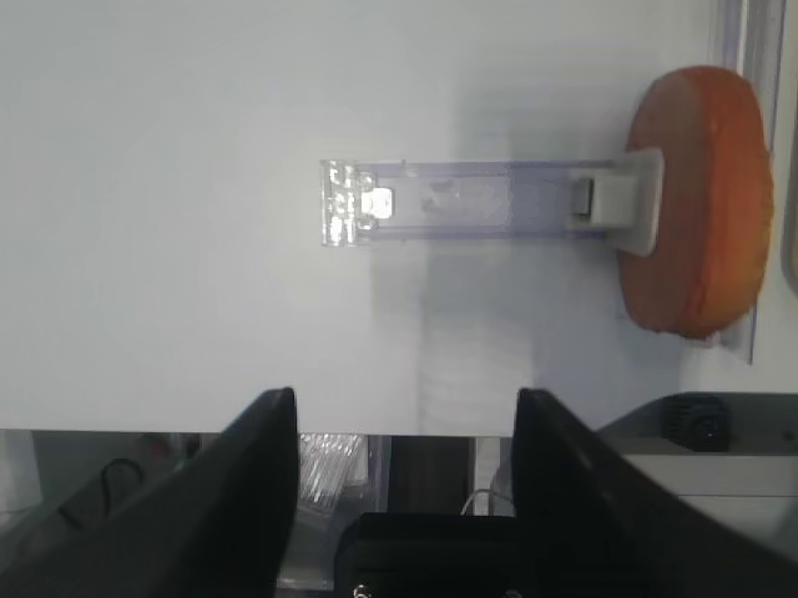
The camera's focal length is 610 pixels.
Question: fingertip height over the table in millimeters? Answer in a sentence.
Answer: The tips are 161 mm up.

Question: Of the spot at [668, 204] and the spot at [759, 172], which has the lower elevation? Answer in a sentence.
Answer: The spot at [668, 204] is lower.

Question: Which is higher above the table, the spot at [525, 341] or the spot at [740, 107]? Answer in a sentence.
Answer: It's the spot at [740, 107].

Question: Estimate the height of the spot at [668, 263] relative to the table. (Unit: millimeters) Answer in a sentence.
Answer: It's 73 mm up.

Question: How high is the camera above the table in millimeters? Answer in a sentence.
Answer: It's 275 mm up.

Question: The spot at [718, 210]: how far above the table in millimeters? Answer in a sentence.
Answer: Its height is 98 mm.

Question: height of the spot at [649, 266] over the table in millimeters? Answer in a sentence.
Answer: It's 58 mm up.

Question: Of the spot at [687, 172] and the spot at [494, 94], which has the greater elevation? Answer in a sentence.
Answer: It's the spot at [687, 172].

